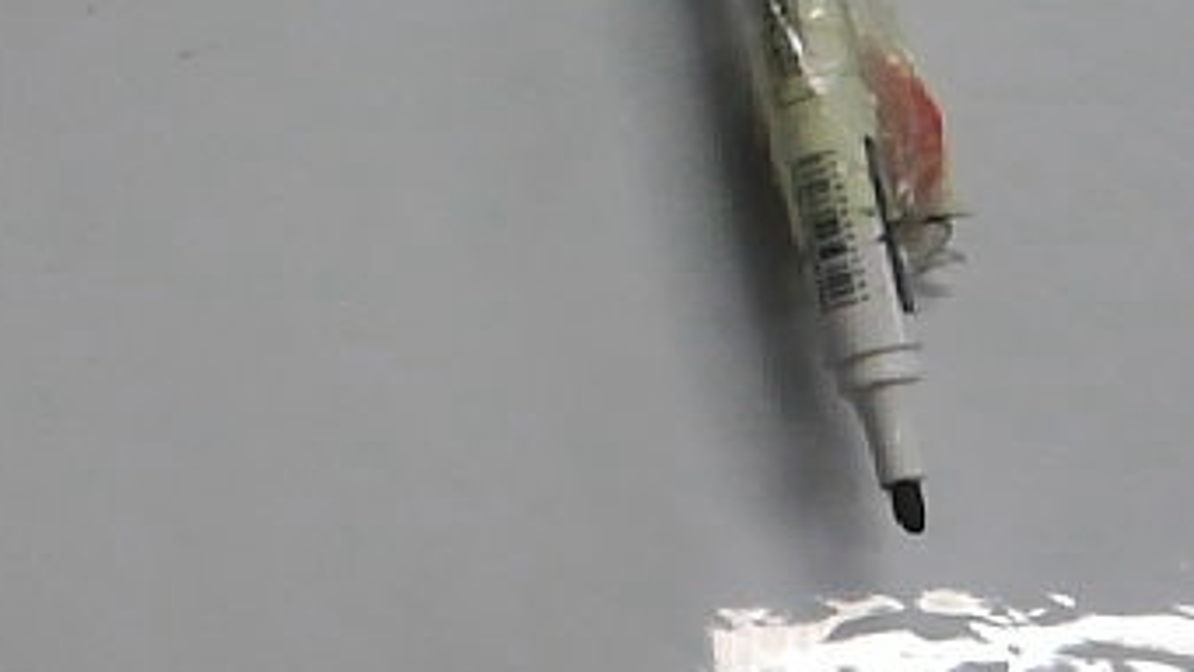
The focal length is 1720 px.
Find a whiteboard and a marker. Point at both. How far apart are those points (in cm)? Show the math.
Whiteboard: at (78, 204), depth ~ 28.8 cm
Marker: at (810, 99), depth ~ 26.8 cm
Gap across the image ~ 12.0 cm
Depth gap = 28.8 - 26.8 = 2.0 cm
Straight-line distance = sqrt(gap across the image**2 + depth gap**2) = sqrt(12.0**2 + 2.0**2) = 12.2 cm
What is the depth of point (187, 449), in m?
0.279
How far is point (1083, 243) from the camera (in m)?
0.285
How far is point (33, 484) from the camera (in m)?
0.277
